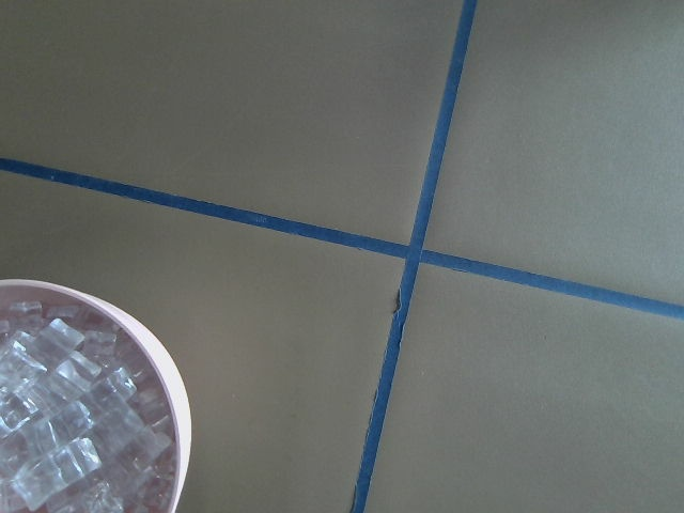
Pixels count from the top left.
What's the camera's distance to the point at <620, 369>, in centimetres? Round it.
approx. 37 centimeters

i need the depth for the point at <507, 389>
(in centimetres) Round it.
approx. 37 centimeters

Please give distance of the point at <507, 389> from the point at <476, 370>. (in centimetres) Round it.
approx. 3 centimeters

Estimate depth: the point at <510, 36>. (in centimetres) Round it.
approx. 38 centimeters

At what distance from the camera does the point at <376, 31> appear, in centimetres? Round it.
approx. 38 centimeters

